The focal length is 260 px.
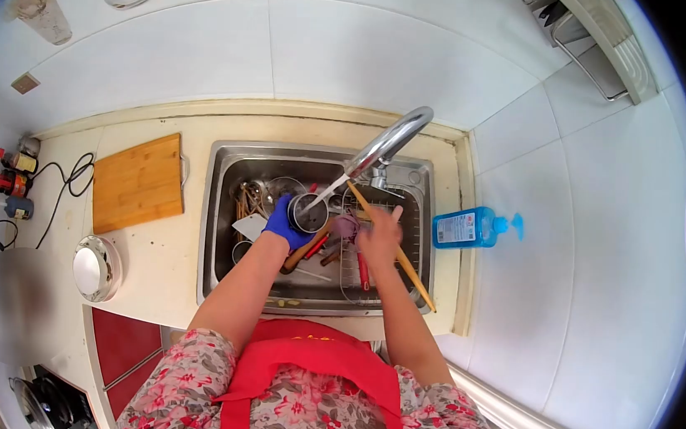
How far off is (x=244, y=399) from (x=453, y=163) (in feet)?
2.556

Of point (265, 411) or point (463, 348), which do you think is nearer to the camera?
point (265, 411)

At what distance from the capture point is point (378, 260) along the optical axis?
494mm

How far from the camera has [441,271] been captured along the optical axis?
2.250ft

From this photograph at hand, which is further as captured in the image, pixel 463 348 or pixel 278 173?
pixel 278 173

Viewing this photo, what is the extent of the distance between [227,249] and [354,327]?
0.418 metres

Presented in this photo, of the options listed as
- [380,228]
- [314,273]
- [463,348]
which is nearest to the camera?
[380,228]

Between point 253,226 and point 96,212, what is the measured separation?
1.673 feet

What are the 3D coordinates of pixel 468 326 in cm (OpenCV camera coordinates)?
(36.1, 30.4, 60.5)

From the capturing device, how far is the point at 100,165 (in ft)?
1.645

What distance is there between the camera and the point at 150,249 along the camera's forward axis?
1.715 ft

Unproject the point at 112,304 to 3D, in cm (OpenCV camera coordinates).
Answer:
(-60.8, 23.5, 44.2)

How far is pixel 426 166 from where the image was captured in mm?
706

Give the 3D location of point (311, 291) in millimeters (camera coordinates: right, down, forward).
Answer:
(-98, 248, 794)

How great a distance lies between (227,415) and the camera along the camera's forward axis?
14.7 centimetres

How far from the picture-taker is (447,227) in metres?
0.615

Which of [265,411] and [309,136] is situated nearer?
[265,411]

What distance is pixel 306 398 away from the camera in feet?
0.675

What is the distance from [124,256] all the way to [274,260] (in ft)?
1.553

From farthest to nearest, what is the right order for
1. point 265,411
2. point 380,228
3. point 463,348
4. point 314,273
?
1. point 314,273
2. point 463,348
3. point 380,228
4. point 265,411

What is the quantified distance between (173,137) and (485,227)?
0.837 meters

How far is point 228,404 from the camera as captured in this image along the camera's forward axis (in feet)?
0.537

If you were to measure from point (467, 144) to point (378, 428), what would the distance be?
2.483ft
